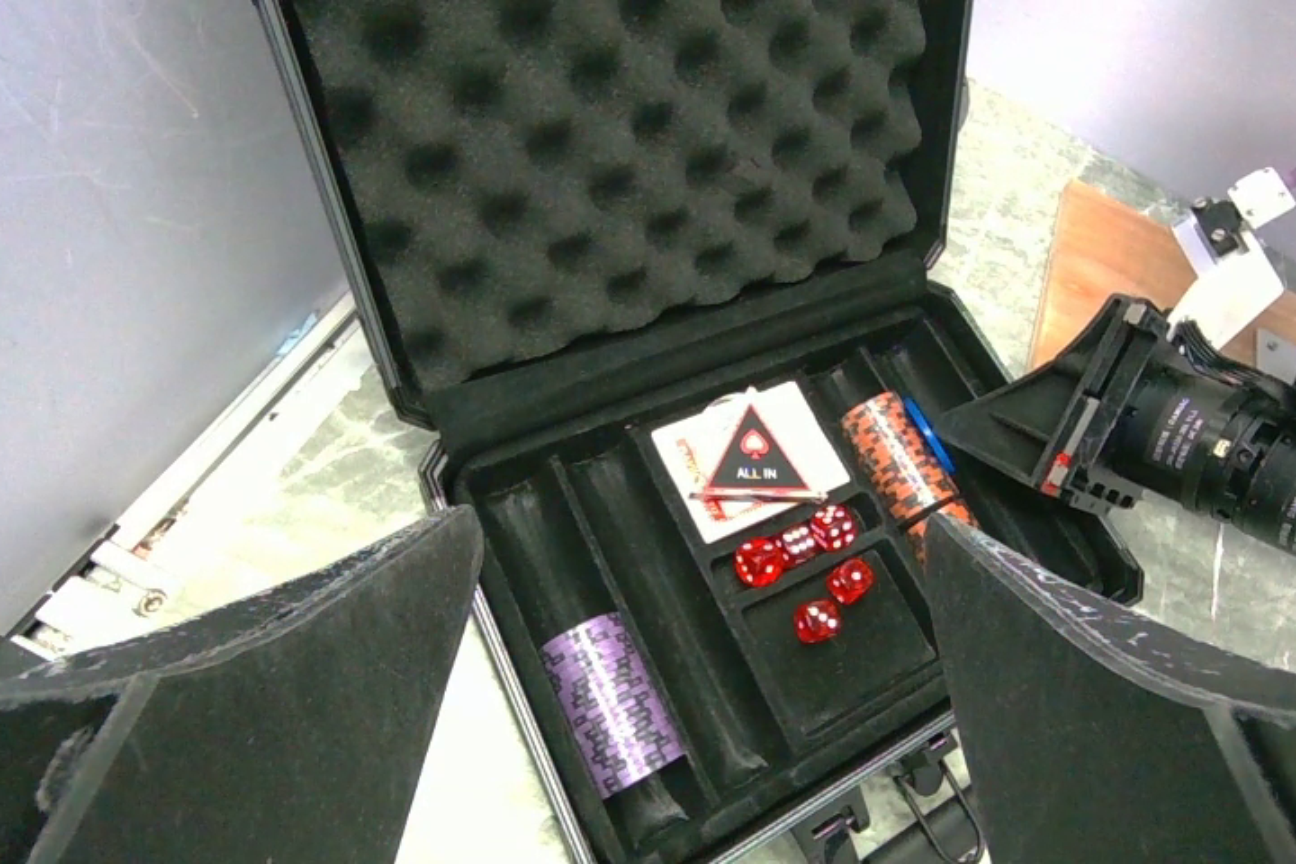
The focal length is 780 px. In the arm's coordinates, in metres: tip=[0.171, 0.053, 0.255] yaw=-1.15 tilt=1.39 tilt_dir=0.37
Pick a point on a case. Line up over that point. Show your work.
Case: pixel (634, 179)
Where the gripper would land: (579, 701)
Error right in the image ≈ -0.007 m (measured parallel to the ground, though from here the point appears right of the landing spot)
Error up in the image ≈ 0.220 m
Image right, in the arm's axes = (cos(yaw), sin(yaw)) = (cos(-1.15), sin(-1.15)) = (0.408, -0.913)
Image up, in the arm's axes = (-sin(yaw), cos(yaw)) = (0.913, 0.408)
Move = error right * image right + error up * image up = -0.007 * (0.408, -0.913) + 0.220 * (0.913, 0.408) = (0.198, 0.096) m
New position = tip + move = (0.171, 0.053) + (0.198, 0.096) = (0.369, 0.149) m
Length of the move = sqrt(0.198^2 + 0.096^2) = 0.220 m
Lined up to begin with (within 0.02 m)? 0.220 >= 0.02, so no
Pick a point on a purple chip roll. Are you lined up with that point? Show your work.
Purple chip roll: pixel (602, 684)
Where the gripper would land: (579, 701)
Error right in the image ≈ 0.008 m
Error up in the image ≈ 0.006 m
Image right, in the arm's axes = (cos(yaw), sin(yaw)) = (cos(-1.15), sin(-1.15)) = (0.408, -0.913)
Image up, in the arm's axes = (-sin(yaw), cos(yaw)) = (0.913, 0.408)
Move = error right * image right + error up * image up = 0.008 * (0.408, -0.913) + 0.006 * (0.913, 0.408) = (0.009, -0.005) m
New position = tip + move = (0.171, 0.053) + (0.009, -0.005) = (0.180, 0.048) m
Length of the move = sqrt(0.009^2 + (-0.005)^2) = 0.010 m
Lined up (within 0.02 m)? 0.010 < 0.02, so yes
